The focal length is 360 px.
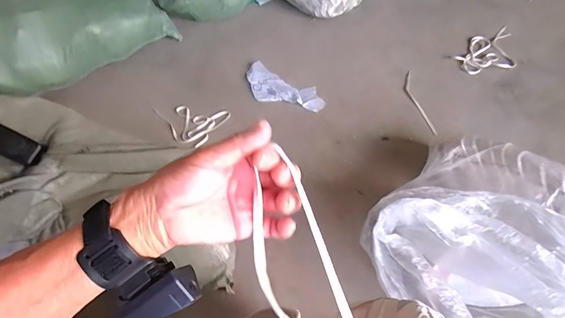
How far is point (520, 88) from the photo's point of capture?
1048mm

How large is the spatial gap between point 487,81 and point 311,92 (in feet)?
1.731

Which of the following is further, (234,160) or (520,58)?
(520,58)

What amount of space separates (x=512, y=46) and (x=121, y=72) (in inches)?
50.90

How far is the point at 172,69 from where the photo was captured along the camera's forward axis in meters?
1.302

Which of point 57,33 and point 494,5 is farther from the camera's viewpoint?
point 494,5

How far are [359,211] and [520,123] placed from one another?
55.3cm

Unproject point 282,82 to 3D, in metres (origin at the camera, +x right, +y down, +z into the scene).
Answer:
(-0.001, -0.247, 1.161)

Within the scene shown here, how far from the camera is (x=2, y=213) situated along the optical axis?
64.7 centimetres

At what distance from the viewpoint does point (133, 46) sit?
1.254 m

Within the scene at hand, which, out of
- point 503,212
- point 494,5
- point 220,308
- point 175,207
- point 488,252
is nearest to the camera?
point 175,207

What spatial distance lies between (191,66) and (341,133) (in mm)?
656

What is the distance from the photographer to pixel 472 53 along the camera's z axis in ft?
3.729

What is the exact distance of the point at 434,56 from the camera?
113.9 centimetres

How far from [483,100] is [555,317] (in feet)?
2.341

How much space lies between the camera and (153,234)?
0.272 meters

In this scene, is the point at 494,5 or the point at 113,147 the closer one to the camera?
the point at 113,147

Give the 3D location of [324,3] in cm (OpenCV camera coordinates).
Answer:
(14.7, -55.1, 127.3)

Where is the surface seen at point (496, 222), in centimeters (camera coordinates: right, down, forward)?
(34.6, 10.3, 57.9)

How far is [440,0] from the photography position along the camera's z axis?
1342mm

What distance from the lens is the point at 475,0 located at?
4.301 feet

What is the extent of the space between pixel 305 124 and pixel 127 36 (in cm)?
70.8

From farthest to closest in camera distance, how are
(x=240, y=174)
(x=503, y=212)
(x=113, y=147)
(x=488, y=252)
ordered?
(x=113, y=147), (x=503, y=212), (x=488, y=252), (x=240, y=174)
